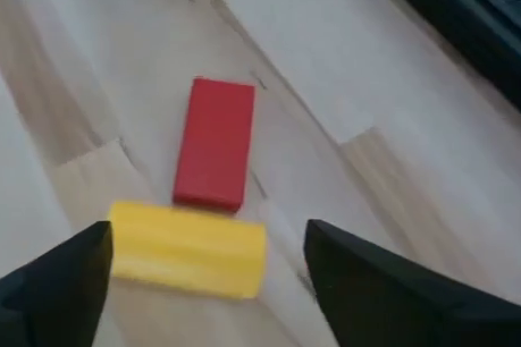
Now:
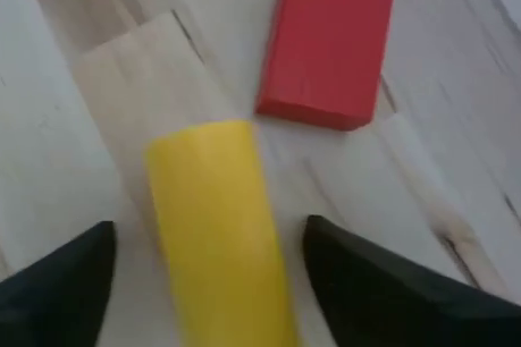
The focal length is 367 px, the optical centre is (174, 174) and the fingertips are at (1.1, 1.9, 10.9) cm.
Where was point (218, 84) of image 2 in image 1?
[148, 185]
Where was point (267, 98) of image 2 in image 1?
[175, 193]
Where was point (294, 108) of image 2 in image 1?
[196, 197]
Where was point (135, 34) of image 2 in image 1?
[94, 153]
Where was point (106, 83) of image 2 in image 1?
[72, 186]
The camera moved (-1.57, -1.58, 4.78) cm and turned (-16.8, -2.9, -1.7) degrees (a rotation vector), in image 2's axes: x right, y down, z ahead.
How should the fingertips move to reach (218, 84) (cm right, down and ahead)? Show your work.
In image 1: (148, 185)
Lens distortion: small
With the camera's turn undone = (148, 185) rotated by (16.8, 2.9, 1.7) degrees = (167, 75)
Shift in x = 167 − 218 = -51 px
Pixels from centre = 167 − 174 = -7 px
Depth = (focal length × move right − pixels from centre × move ahead) / shift = (367 × (-1.57) − (-7) × 4.78) / (-51) = (-576.19 − (-33.46)) / (-51) = -542.73 / (-51) = 10.6 cm
Right of the camera = (x − centre x) × depth / focal length = (218 − 174) × 10.6 / 367 = 1.3 cm
Down from the camera = (y − centre y) × depth / focal length = (84 − 174) × 10.6 / 367 = -2.6 cm
Offset = (right, down, depth) − fingertips = (1.3, -2.6, 10.6) − (1.1, 1.9, 10.9) = (0.2, -4.5, -0.3) cm
Would the fingertips close on that exact spot? no
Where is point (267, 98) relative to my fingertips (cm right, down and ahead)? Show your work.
In image 1: (175, 193)
Lens distortion: small
With the camera's turn undone = (175, 193) rotated by (16.8, 2.9, 1.7) degrees = (195, 84)
Shift in x = 195 − 267 = -72 px
Pixels from centre = 195 − 174 = 21 px
Depth = (focal length × move right − pixels from centre × move ahead) / shift = (367 × (-1.57) − 21 × 4.78) / (-72) = (-576.19 − 100.38) / (-72) = -676.57 / (-72) = 9.4 cm
Right of the camera = (x − centre x) × depth / focal length = (267 − 174) × 9.4 / 367 = 2.4 cm
Down from the camera = (y − centre y) × depth / focal length = (98 − 174) × 9.4 / 367 = -1.9 cm
Offset = (right, down, depth) − fingertips = (2.4, -1.9, 9.4) − (1.1, 1.9, 10.9) = (1.3, -3.8, -1.5) cm
Would the fingertips close on that exact spot? no
